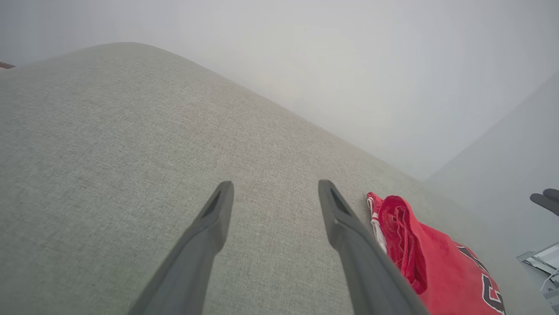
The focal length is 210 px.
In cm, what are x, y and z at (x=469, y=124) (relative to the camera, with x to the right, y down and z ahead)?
(60.5, -7.9, 65.5)

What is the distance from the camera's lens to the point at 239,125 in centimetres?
32.0

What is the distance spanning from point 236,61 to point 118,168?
50.5 centimetres

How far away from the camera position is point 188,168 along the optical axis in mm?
224

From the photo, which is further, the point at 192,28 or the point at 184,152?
the point at 192,28

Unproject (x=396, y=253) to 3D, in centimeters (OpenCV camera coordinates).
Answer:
(13.6, 11.8, 24.1)

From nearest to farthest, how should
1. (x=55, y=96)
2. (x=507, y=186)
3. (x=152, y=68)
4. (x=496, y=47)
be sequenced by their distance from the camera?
(x=55, y=96)
(x=152, y=68)
(x=496, y=47)
(x=507, y=186)

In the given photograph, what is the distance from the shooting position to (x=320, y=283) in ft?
0.658

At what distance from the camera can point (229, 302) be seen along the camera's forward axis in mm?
164

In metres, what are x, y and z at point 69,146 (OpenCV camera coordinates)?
(-0.192, -0.003, 0.190)

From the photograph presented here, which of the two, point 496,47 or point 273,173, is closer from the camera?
point 273,173

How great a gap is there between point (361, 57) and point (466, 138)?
0.459 metres

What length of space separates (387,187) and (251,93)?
31.3 centimetres

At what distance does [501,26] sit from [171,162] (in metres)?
0.764

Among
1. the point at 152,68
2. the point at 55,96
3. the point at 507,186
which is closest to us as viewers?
the point at 55,96

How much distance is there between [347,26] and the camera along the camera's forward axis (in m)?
0.536

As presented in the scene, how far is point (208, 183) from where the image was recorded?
0.727ft

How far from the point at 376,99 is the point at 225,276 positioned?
633 mm

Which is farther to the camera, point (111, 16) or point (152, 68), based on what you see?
point (111, 16)

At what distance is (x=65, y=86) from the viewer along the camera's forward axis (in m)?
0.246

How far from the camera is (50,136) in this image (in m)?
0.189

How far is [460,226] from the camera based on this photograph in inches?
15.85

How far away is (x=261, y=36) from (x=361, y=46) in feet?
0.875
